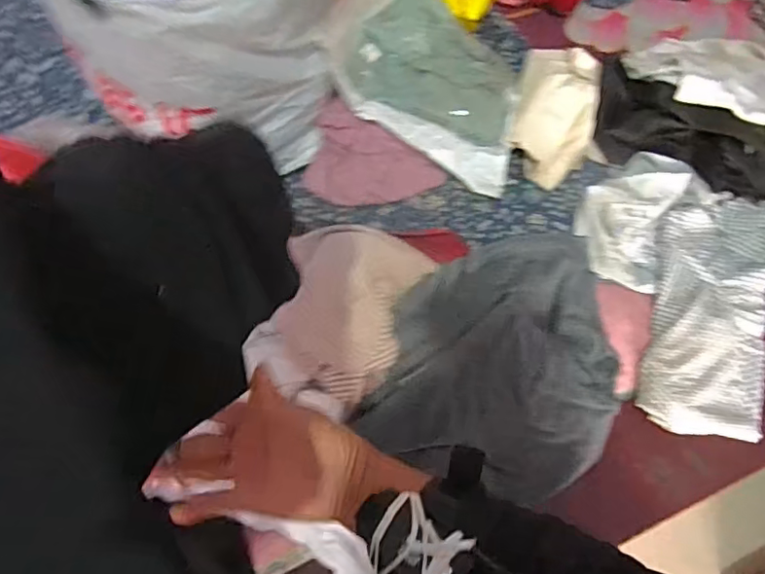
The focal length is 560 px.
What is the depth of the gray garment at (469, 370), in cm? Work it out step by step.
Edges: (531, 233), (529, 507)
Real size: about 29.4 cm
Size in pixels = sqrt((531 - 529)^2 + (507 - 233)^2) = 274 px
Distance = focal length * real size / size in pixels = 560 * 29.4 / 274 = 60.1 cm
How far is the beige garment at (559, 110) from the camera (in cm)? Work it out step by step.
Edges: (578, 47), (543, 189)
Real size: about 19.8 cm
Size in pixels = sqrt((578 - 543)^2 + (189 - 47)^2) = 146 px
Distance = focal length * real size / size in pixels = 560 * 19.8 / 146 = 75.9 cm
